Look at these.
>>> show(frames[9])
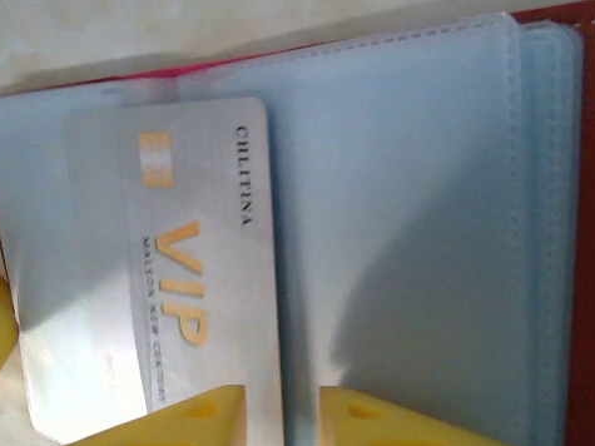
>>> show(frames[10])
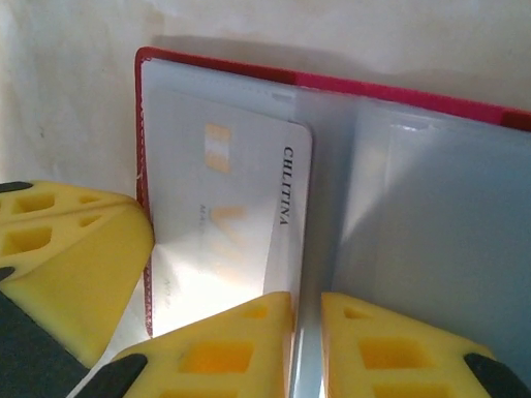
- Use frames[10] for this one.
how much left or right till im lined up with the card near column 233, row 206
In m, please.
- left by 0.019 m
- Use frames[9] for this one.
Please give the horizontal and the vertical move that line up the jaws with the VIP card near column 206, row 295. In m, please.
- left by 0.016 m, then up by 0.016 m
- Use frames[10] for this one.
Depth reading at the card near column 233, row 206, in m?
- 0.106 m
